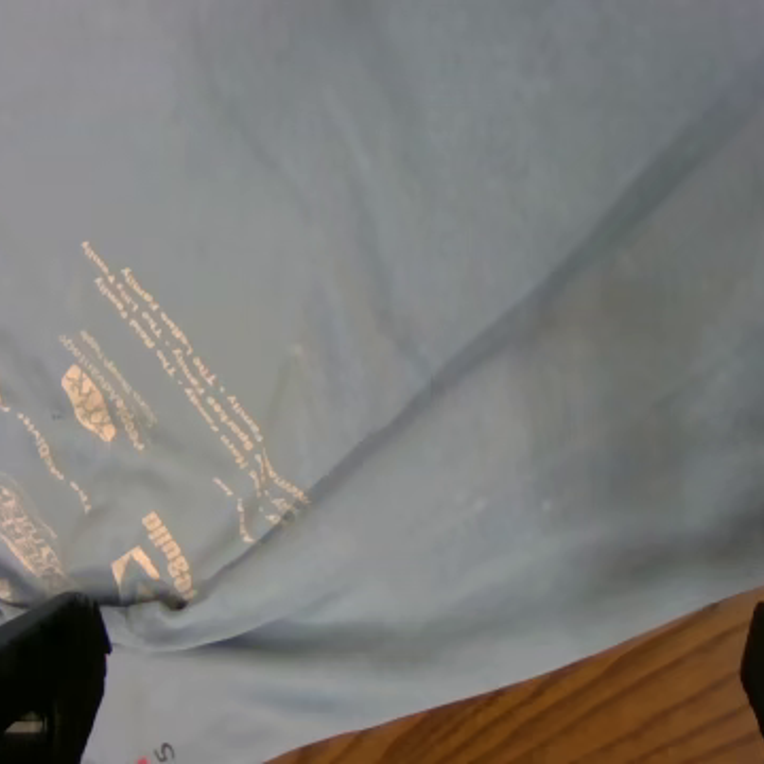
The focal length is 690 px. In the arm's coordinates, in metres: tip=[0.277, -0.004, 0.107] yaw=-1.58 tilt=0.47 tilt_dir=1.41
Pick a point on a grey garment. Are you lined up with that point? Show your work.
Grey garment: at (400, 336)
Spot straight below the gripper: (614, 375)
Error right in the picture ≈ -0.069 m
Error up in the picture ≈ 0.001 m
Picture right, in the arm's axes = (cos(yaw), sin(yaw)) = (cos(-1.58), sin(-1.58)) = (-0.009, -1.000)
Picture up, in the arm's axes = (-sin(yaw), cos(yaw)) = (1.000, -0.009)
Move = error right × picture right + error up × picture up = -0.069 × (-0.009, -1.000) + 0.001 × (1.000, -0.009) = (0.002, 0.069) m
Goal = tip + move = (0.277, -0.004) + (0.002, 0.069) = (0.279, 0.065) m
Distance to move = √(0.002² + 0.069²) = 0.069 m
Lined up (within 0.02 m)? 0.069 ≥ 0.02, so no
